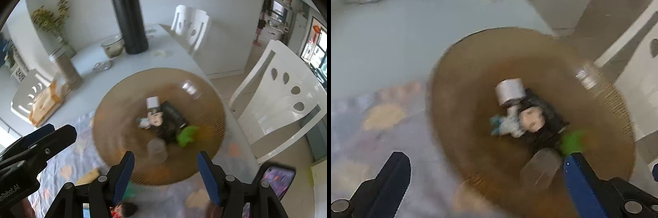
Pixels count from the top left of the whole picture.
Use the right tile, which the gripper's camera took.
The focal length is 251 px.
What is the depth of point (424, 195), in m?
0.253
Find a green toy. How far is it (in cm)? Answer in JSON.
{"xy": [573, 141], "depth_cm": 31.4}
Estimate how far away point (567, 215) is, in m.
0.219
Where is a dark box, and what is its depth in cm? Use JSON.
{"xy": [548, 119], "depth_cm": 34.2}
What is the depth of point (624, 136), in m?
0.295
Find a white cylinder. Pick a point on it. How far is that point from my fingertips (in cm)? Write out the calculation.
Where the fingertips would meet: pixel (484, 154), depth ≈ 13.1 cm
White cylinder: pixel (509, 91), depth ≈ 33.5 cm
Forward = object depth - fingertip depth = 33.5 - 13.1 = 20.4 cm
Right of the fingertips ≈ 3.4 cm
Down from the fingertips ≈ -3.3 cm
Total distance = √(forward² + right² + down²) = √(20.4² + 3.4² + (-3.3)²) = 20.9 cm
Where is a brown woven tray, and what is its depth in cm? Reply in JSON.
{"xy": [467, 77], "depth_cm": 33.0}
